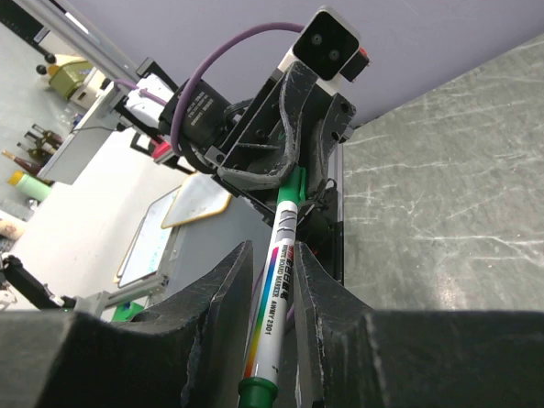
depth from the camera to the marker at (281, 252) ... 14 cm
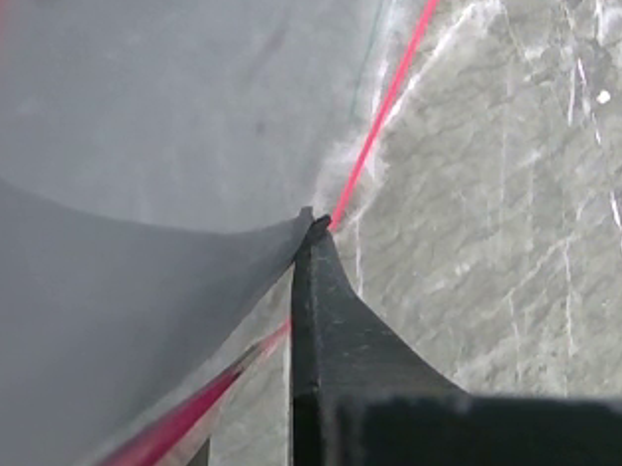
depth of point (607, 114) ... 35 cm
